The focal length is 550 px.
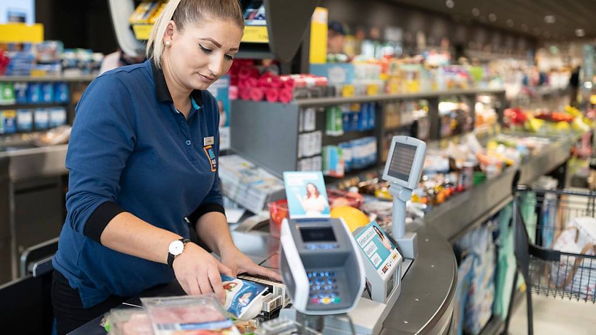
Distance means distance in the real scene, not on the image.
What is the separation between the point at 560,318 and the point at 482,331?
0.93 meters

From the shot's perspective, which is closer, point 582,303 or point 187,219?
point 187,219

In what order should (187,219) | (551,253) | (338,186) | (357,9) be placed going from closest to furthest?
1. (187,219)
2. (551,253)
3. (338,186)
4. (357,9)

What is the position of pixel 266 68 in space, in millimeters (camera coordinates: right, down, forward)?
(-180, -564, 3152)

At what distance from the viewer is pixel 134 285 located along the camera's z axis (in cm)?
173

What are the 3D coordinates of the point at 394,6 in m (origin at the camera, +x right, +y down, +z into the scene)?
(2.75, -4.56, 15.73)

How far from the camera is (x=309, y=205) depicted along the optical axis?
129 cm

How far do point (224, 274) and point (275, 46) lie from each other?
124 centimetres

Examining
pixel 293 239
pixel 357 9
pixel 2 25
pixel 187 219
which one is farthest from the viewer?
pixel 357 9

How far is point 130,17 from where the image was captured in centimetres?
323

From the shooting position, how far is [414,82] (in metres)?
4.39

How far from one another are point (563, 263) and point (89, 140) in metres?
2.27

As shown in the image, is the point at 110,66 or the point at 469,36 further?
the point at 469,36

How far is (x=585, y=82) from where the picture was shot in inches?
376

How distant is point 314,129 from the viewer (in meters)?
3.18

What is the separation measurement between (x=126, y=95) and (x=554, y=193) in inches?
94.2

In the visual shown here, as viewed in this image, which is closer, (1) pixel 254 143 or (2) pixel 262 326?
(2) pixel 262 326

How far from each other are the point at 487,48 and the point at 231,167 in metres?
22.8

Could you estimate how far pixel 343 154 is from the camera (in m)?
3.49

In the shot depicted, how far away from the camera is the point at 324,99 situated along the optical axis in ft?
10.2

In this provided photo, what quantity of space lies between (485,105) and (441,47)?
13.3 metres

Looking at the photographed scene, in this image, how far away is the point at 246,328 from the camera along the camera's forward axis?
4.49 feet

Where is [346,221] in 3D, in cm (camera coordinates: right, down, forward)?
(20, 22, 223)
